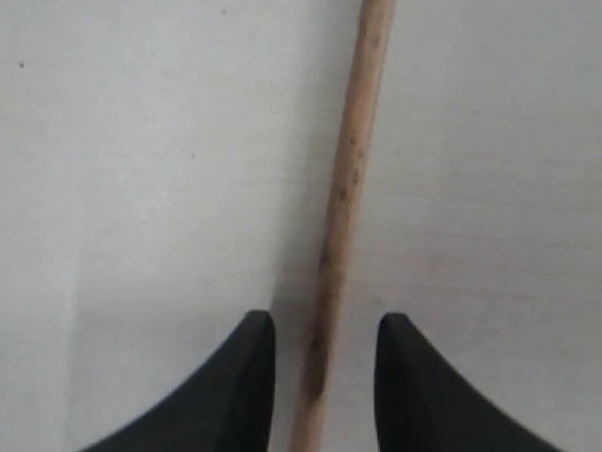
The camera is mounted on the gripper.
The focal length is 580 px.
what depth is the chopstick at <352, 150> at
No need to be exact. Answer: ~5 in
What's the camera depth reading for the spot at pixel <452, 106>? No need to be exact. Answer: ~5 in
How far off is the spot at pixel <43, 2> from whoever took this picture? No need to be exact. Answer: ~5 in
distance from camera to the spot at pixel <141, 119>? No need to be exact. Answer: ~5 in
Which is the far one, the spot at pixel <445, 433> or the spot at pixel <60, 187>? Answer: The spot at pixel <60, 187>
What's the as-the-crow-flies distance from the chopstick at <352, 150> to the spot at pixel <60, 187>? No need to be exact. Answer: ~3 in
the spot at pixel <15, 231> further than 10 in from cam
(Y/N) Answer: N
